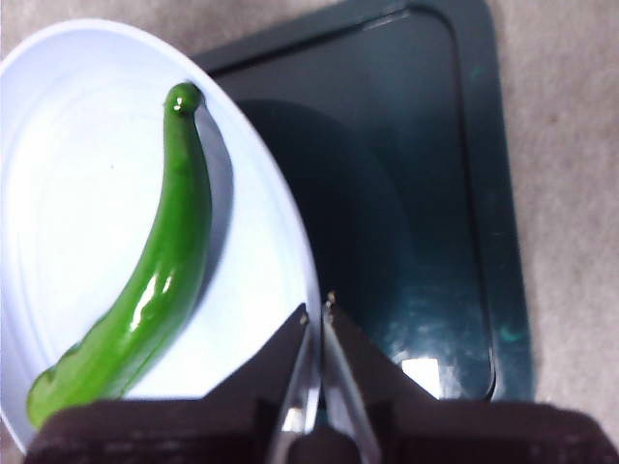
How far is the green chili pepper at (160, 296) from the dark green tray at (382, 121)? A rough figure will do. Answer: The real-world distance between the green chili pepper at (160, 296) and the dark green tray at (382, 121) is approximately 4 inches.
